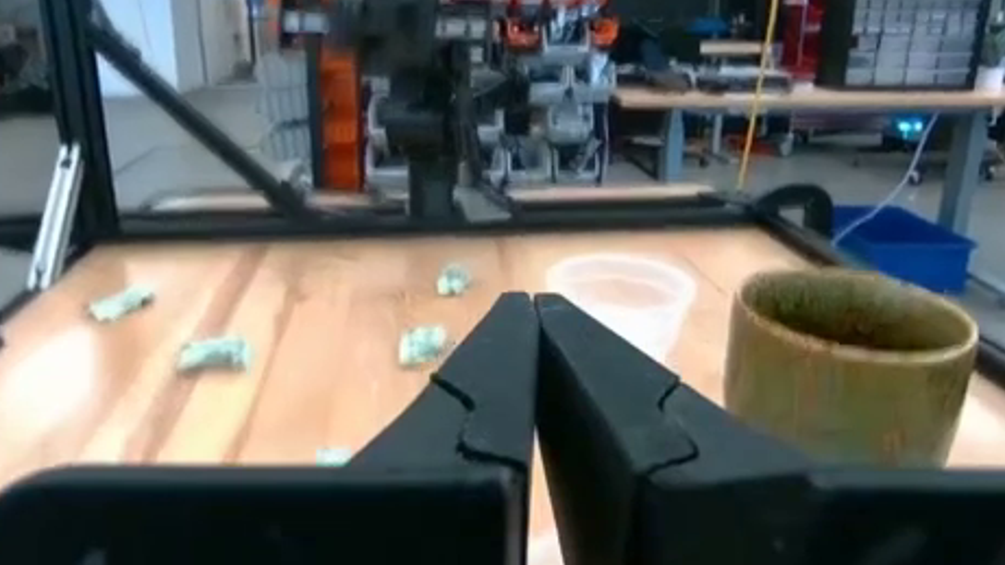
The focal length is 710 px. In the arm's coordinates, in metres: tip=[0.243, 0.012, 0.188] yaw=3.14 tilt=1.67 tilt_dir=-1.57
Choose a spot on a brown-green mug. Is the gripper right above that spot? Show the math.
Brown-green mug: pixel (836, 363)
Spot straight below the gripper: below the image
Error right in the image ≈ 0.141 m
Error up in the image ≈ 0.159 m
Image right, in the arm's axes = (cos(yaw), sin(yaw)) = (cos(3.14), sin(3.14)) = (-1.000, 0.002)
Image up, in the arm's axes = (-sin(yaw), cos(yaw)) = (-0.002, -1.000)
Move = error right * image right + error up * image up = 0.141 * (-1.000, 0.002) + 0.159 * (-0.002, -1.000) = (-0.141, -0.159) m
Goal = tip + move = (0.243, 0.012) + (-0.141, -0.159) = (0.102, -0.147) m
Distance to move = sqrt((-0.141)^2 + (-0.159)^2) = 0.213 m
Lined up (within 0.02 m)? 0.213 >= 0.02, so no
